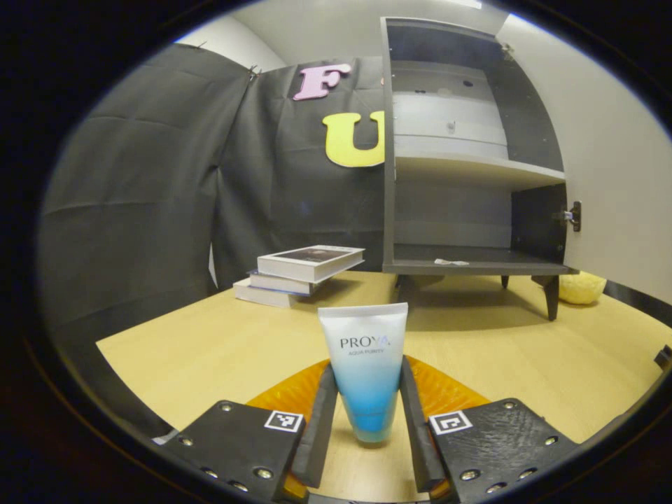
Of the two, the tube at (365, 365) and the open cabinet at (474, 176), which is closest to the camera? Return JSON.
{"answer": "tube"}
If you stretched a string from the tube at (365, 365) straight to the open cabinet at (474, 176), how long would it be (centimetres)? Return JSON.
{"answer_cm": 46.9}
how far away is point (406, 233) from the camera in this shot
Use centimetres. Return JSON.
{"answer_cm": 60.0}
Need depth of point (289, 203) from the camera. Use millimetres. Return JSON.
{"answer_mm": 933}
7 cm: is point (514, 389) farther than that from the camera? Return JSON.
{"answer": true}
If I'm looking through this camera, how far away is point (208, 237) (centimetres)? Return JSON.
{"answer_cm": 93.1}
